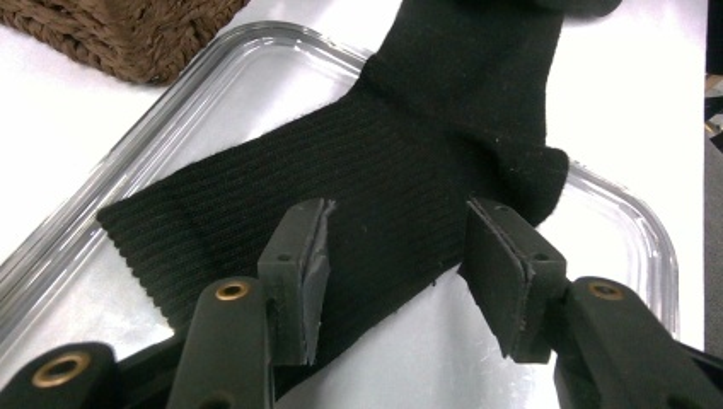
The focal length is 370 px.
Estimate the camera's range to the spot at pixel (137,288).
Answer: around 4.3 in
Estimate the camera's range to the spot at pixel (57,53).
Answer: around 5.2 in
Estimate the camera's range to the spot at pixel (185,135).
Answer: around 5.1 in
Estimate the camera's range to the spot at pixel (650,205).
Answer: around 6.4 in
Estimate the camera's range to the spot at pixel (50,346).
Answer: around 3.9 in
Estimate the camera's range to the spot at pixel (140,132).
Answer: around 5.0 in
